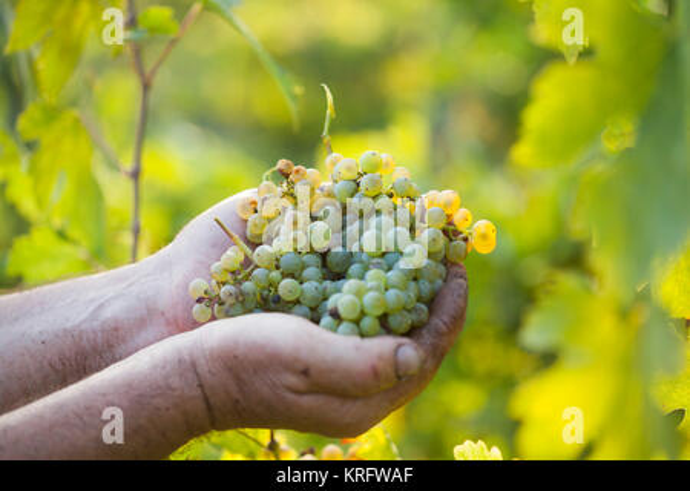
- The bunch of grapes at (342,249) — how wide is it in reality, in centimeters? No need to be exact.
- 11 cm
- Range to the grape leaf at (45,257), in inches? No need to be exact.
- 36 in
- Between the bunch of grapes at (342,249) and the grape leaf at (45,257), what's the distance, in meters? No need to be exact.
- 0.38 m
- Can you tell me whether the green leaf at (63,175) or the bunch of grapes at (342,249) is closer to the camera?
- the bunch of grapes
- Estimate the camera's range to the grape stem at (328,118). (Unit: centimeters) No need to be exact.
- 66 cm
